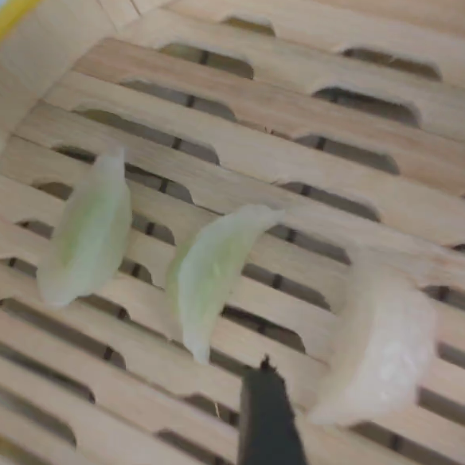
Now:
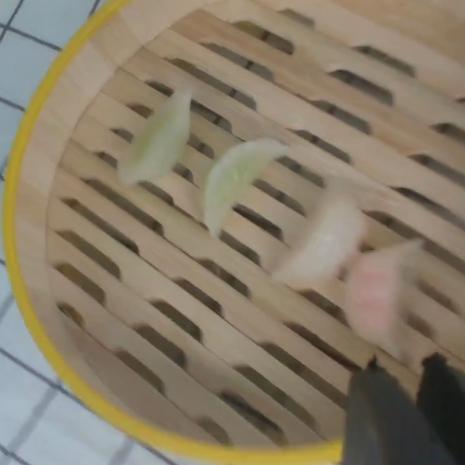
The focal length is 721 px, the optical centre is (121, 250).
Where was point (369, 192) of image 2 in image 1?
[418, 260]
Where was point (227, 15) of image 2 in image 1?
[148, 39]
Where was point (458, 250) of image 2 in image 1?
out of view
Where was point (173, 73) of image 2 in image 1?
[90, 130]
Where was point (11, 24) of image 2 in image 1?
out of view
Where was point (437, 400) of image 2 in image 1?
on the gripper
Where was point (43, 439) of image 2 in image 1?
out of view
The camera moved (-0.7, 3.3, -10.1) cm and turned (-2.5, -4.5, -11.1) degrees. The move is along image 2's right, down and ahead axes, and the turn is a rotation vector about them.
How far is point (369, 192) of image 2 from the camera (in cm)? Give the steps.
Match in image 1: (418, 260)
Lens distortion: small
Without the rotation = (418, 260) rotated by (2.5, 4.5, 11.1) degrees = (481, 293)
Parallax in x = 481 - 369 = 112 px
Pixels from centre = 481 - 121 = 360 px
Depth = (focal length · move right - pixels from centre · move ahead) / parallax = (721 · (-0.7) - 360 · (-10.1)) / 112 = (-504.7 - (-3636)) / 112 = 3131.3 / 112 = 28.0 cm
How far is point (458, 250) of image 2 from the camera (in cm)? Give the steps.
Match in image 1: out of view, so can't triangulate
Estimated depth ≈ 26.8 cm
